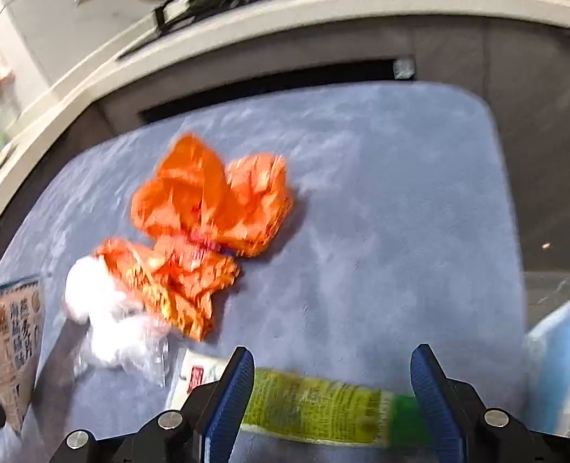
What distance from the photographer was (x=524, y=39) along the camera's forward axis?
1.142 feet

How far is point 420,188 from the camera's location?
0.636 ft

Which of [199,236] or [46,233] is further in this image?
[46,233]

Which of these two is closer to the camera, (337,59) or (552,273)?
(337,59)

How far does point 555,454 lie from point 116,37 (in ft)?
3.822

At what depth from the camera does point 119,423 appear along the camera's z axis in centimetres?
15.7

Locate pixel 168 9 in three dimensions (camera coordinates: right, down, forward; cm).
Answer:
(-35.6, -64.8, 77.5)

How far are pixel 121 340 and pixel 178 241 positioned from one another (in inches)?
2.68

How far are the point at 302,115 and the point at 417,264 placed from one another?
0.189 m

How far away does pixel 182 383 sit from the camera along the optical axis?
0.523 feet

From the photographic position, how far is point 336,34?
1.507 ft

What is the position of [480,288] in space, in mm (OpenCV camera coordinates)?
(94, 26, 141)

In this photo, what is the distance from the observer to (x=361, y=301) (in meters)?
0.159

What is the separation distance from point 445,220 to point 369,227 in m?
0.044

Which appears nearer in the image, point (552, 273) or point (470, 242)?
point (470, 242)

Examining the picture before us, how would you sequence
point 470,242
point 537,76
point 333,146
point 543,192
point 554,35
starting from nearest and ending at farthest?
1. point 470,242
2. point 333,146
3. point 554,35
4. point 537,76
5. point 543,192

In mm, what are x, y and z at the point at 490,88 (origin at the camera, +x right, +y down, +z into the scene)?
(322, -248, 439)

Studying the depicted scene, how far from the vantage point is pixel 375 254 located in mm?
174

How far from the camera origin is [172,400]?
0.512 feet

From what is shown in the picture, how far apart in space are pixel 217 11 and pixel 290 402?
72.3cm

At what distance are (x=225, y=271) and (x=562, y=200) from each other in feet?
2.381

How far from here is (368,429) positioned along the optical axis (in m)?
0.106

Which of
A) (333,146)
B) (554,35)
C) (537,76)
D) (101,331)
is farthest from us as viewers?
(537,76)
